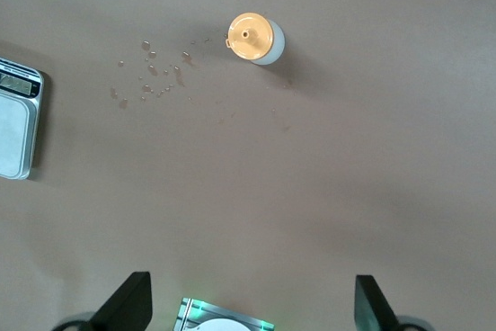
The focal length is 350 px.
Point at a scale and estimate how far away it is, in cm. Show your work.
Location: (16, 85)
Opposite edges: (16, 63), (16, 179)
Apparent size = 179 - 63 = 116 px
Physical size ~ 19.9 cm
Distance = focal length * physical size / apparent size = 350 * 19.9 / 116 = 60.0 cm
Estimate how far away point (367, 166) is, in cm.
61.1
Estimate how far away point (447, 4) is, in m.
0.536
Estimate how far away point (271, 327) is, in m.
0.711
